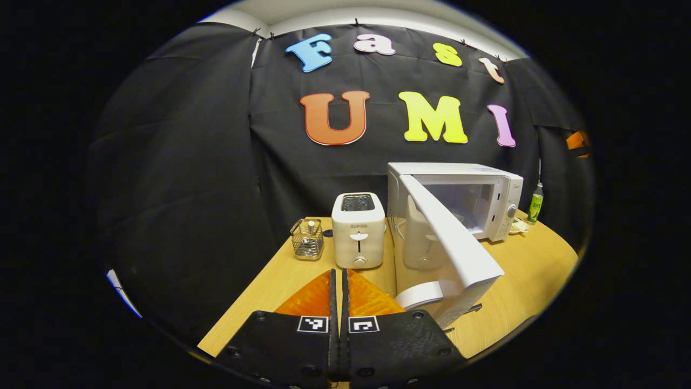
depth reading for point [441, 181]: 34.4 cm
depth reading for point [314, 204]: 77.0 cm
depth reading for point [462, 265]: 8.1 cm
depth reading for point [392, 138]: 69.3 cm
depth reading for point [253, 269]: 67.4 cm
